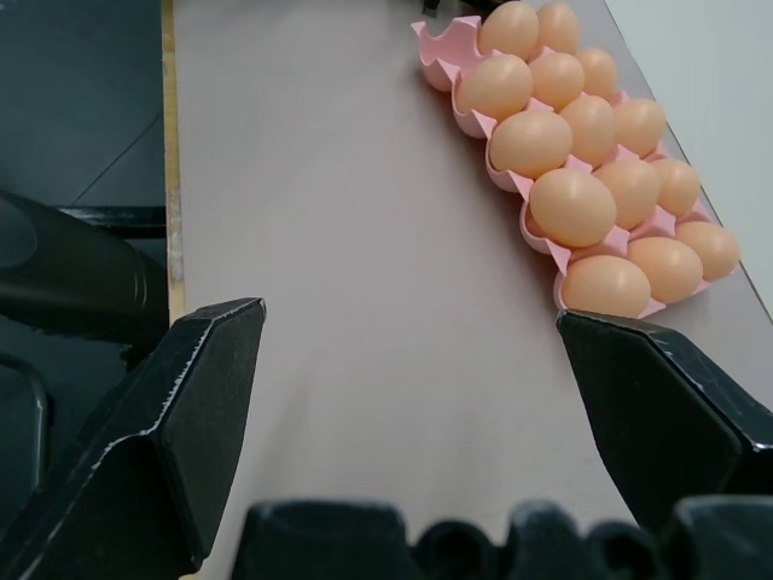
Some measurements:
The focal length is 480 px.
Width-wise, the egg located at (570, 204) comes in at 4.7 cm.
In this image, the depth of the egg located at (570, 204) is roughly 24.9 cm.
